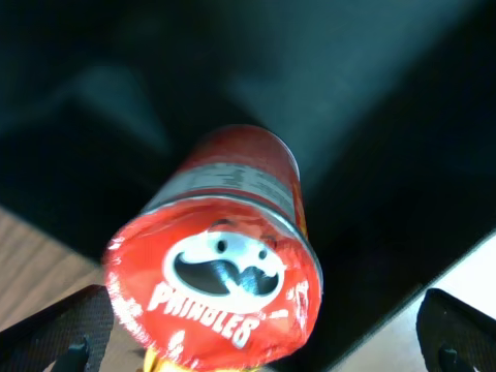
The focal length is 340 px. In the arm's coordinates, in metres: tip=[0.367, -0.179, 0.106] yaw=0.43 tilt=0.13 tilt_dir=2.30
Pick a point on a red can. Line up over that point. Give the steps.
Red can: pixel (214, 272)
Going straight down, the gripper lands at: (260, 285)
Offset right in the picture ≈ -0.014 m
Offset up in the picture ≈ 0.004 m
Picture right, in the arm's axes = (cos(yaw), sin(yaw)) = (cos(0.43), sin(0.43)) = (0.909, 0.417)
Picture up, in the arm's axes = (-sin(yaw), cos(yaw)) = (-0.417, 0.909)
Move = offset right * picture right + offset up * picture up = -0.014 * (0.909, 0.417) + 0.004 * (-0.417, 0.909) = (-0.014, -0.002) m
Target = tip + move = (0.367, -0.179) + (-0.014, -0.002) = (0.353, -0.181) m
Length of the move = sqrt((-0.014)^2 + (-0.002)^2) = 0.014 m
Lined up to begin with (within 0.02 m)? 0.014 < 0.02, so yes
